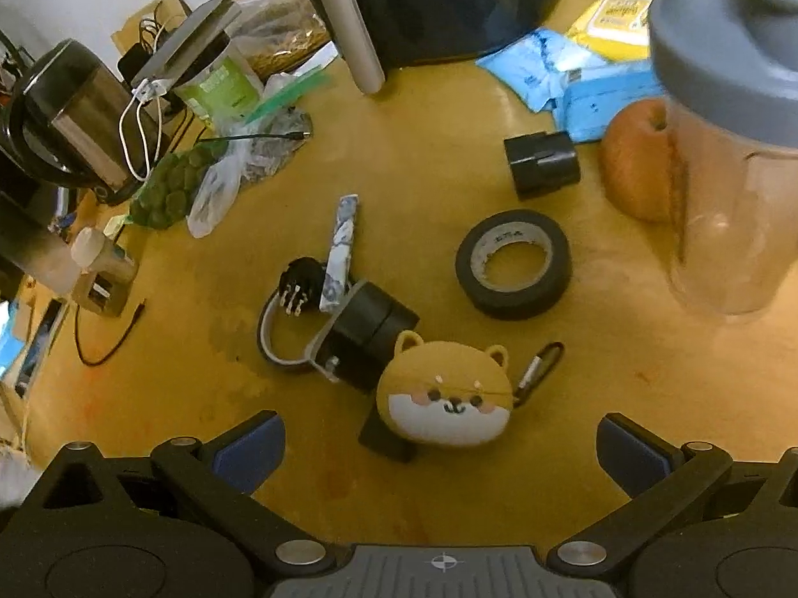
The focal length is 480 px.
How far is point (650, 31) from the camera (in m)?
0.139
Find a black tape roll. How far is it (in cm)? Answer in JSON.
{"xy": [513, 262], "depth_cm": 31.4}
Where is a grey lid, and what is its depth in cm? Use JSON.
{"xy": [755, 112], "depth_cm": 11.3}
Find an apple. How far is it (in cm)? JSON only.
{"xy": [637, 163], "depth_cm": 25.4}
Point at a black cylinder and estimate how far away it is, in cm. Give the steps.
Pixel: (542, 163)
Edge pixels: (536, 133), (550, 192)
Size in the image = √((550 − 536)² + (192 − 133)²) = 61 px
Physical size ≈ 4.1 cm
Distance from the camera = focal length × physical size / size in the image = 480 × 4.1 / 61 = 32.3 cm
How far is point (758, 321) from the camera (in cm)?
23.5
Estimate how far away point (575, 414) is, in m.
0.251
